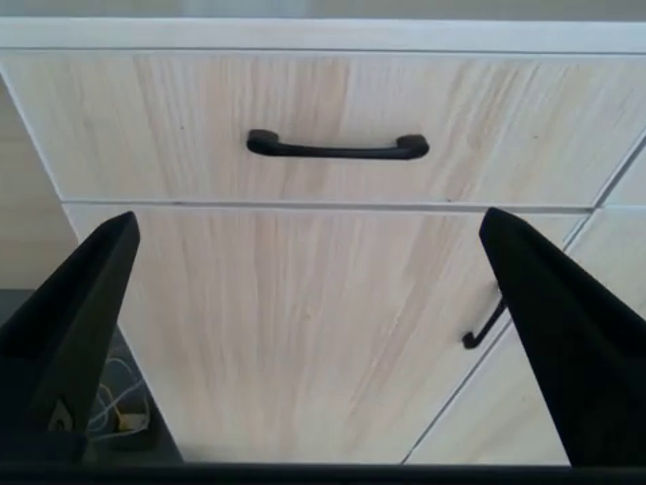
How far is it from the drawer handle seen at (338, 152) over to point (409, 96)? I need it in inches.
2.5 inches.
Farther one, point (382, 169) or point (392, 333)?
Point (392, 333).
Depth estimate for point (182, 318), please. I need it in inches.
20.2 inches.
How far off is the drawer handle seen at (338, 152) from whoever took this picture? I need it in inches.
13.3 inches.
